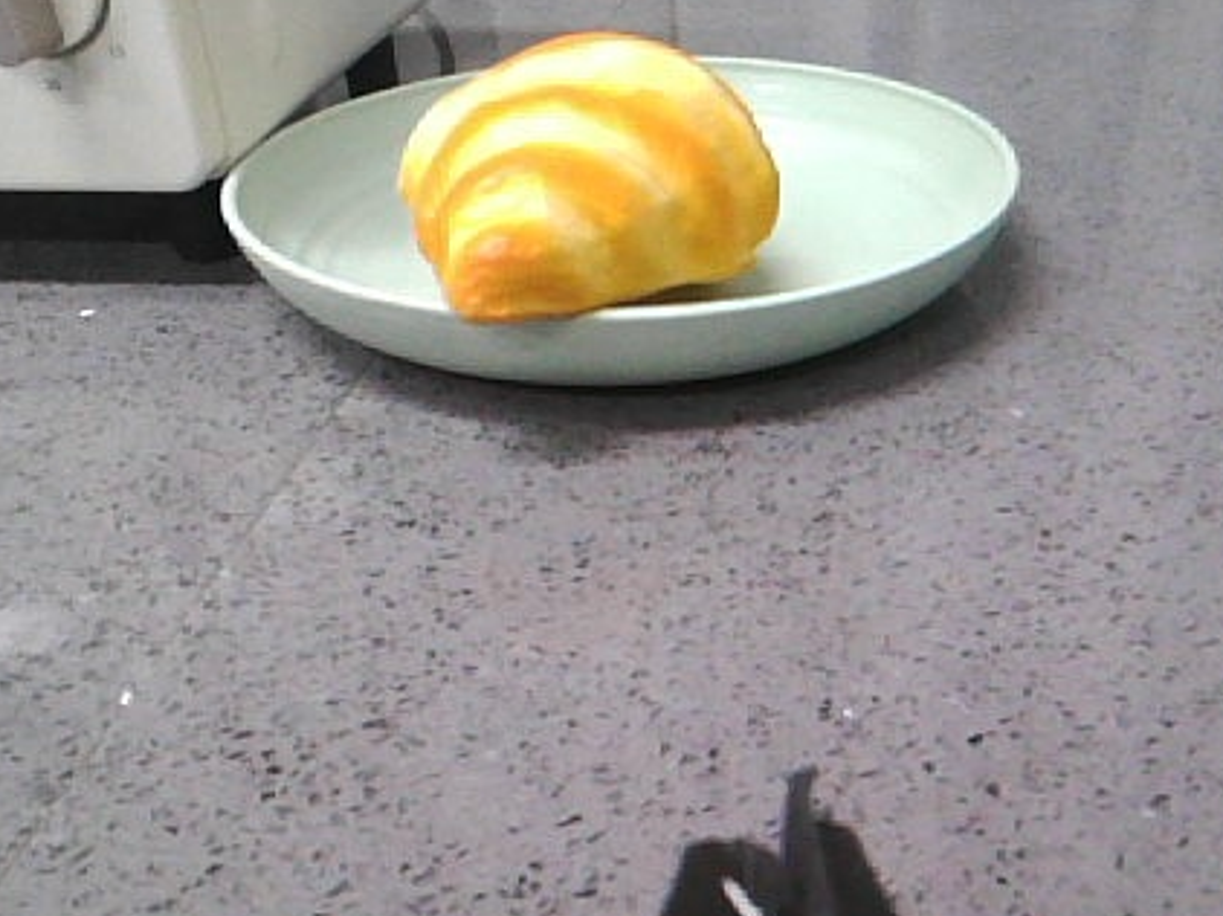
If the camera pans right, does the plate at pixel (902, 181) leave the frame earlier or later than whatever is at the centre right now? later
Where, left or right, would the plate at pixel (902, 181) be in a top-bottom flipped copy of the picture? right
